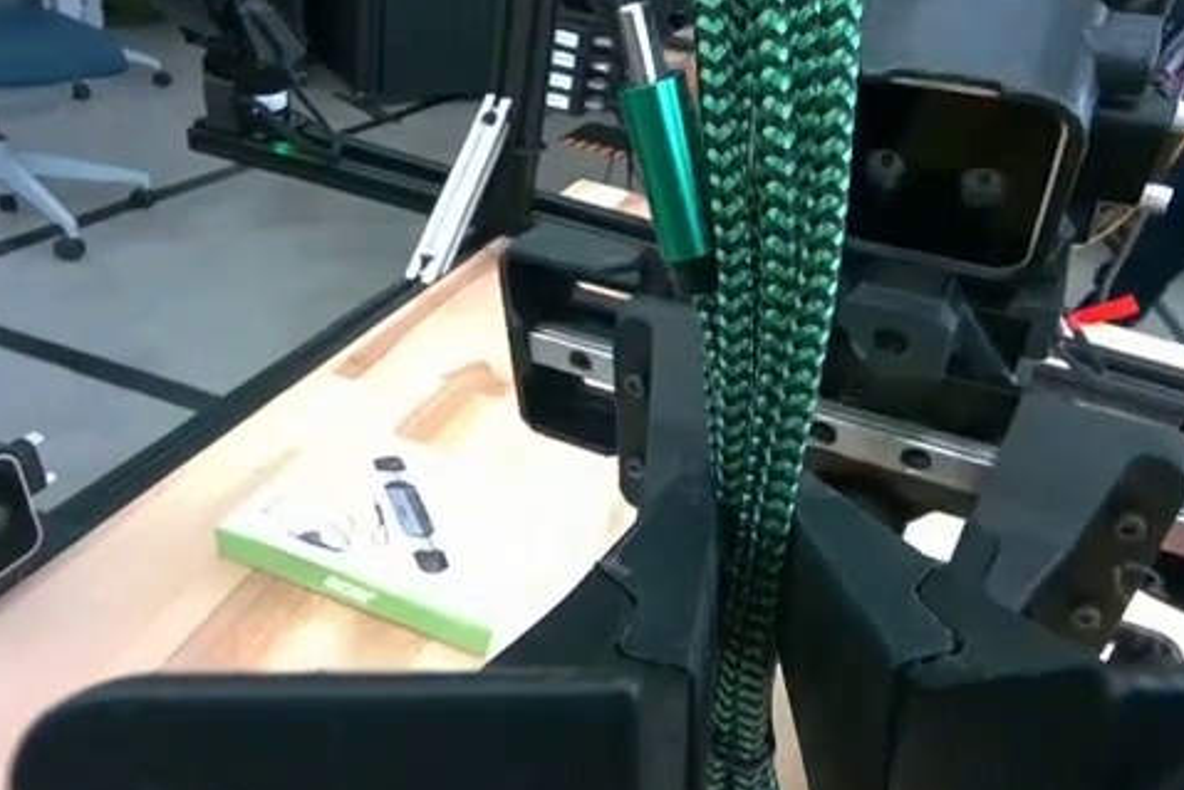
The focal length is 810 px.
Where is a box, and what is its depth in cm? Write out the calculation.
Position in the image: (367, 526)
Edge pixels: (273, 482), (513, 576)
Size in the image = sqrt((513 - 273)**2 + (576 - 482)**2) = 258 px
True size ~ 10.8 cm
Depth = focal length * true size / size in the image = 810 * 10.8 / 258 = 33.9 cm
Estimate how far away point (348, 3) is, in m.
3.40
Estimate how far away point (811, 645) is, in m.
0.08
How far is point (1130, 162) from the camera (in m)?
0.15
